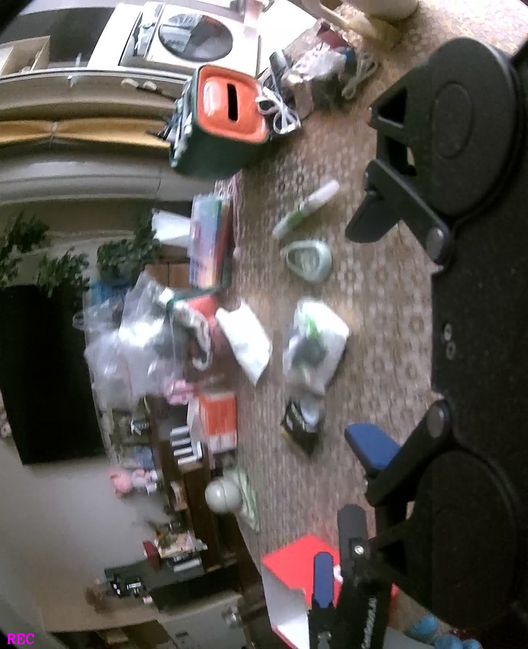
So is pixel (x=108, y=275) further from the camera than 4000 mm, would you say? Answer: no
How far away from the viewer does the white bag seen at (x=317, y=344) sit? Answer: 359 mm
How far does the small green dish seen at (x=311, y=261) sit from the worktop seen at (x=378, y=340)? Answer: 136 mm
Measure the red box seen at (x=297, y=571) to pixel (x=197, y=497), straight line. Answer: 1874 mm
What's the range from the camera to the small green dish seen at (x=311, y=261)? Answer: 386 mm
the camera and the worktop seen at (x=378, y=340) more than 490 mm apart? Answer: no
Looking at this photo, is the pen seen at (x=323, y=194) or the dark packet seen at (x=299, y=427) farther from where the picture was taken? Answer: the dark packet
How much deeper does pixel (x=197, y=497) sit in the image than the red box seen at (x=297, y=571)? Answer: 1553 mm
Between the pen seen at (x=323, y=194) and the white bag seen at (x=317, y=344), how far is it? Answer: 189 mm
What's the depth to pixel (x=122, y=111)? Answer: 1075 mm
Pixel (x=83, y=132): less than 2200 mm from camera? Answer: yes
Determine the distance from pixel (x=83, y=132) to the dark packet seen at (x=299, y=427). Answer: 1620 mm
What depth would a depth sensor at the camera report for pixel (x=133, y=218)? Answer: 1587 mm
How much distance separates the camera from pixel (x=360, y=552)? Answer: 136 mm
